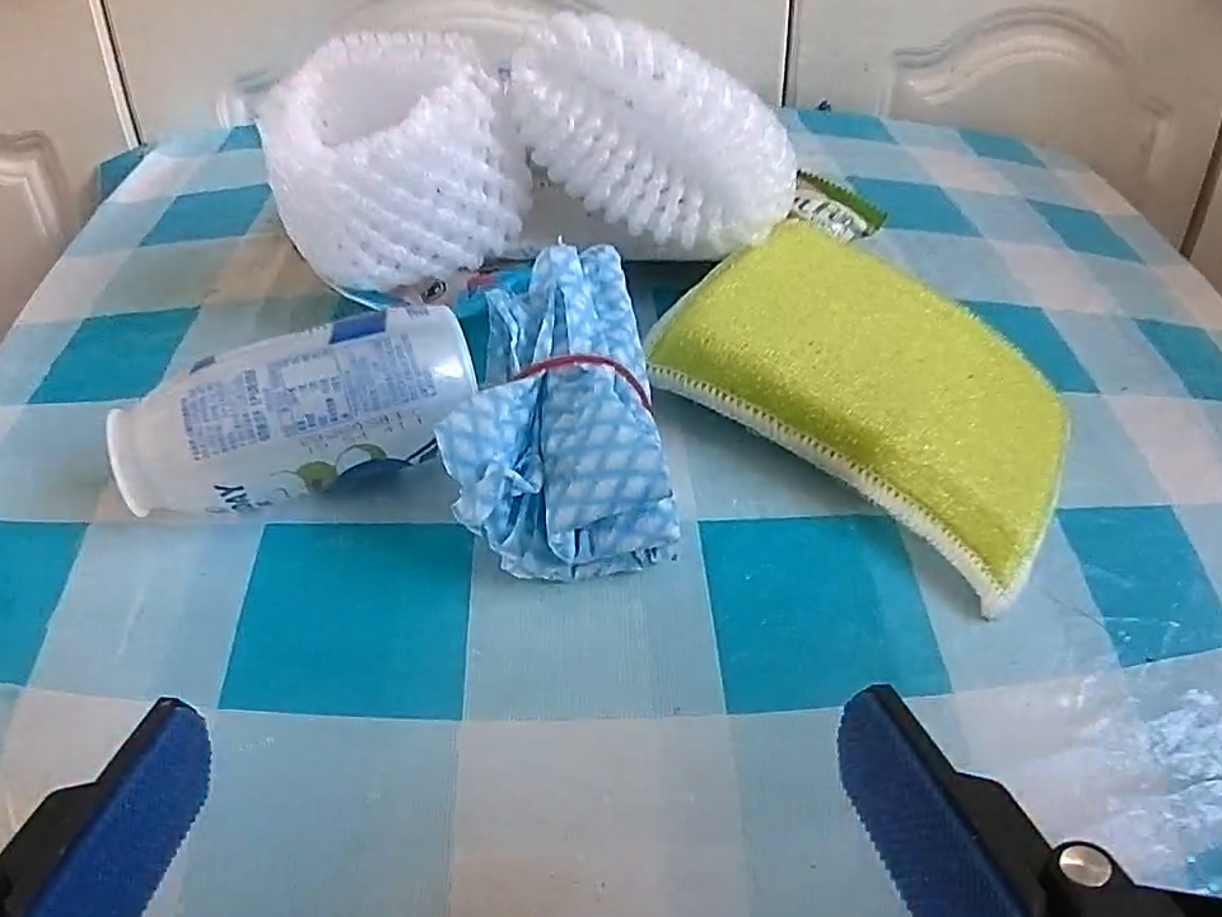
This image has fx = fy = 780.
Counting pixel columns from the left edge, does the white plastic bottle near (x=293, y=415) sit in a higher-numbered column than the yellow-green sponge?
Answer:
no
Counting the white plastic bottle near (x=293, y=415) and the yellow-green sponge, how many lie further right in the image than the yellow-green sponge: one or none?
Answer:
none
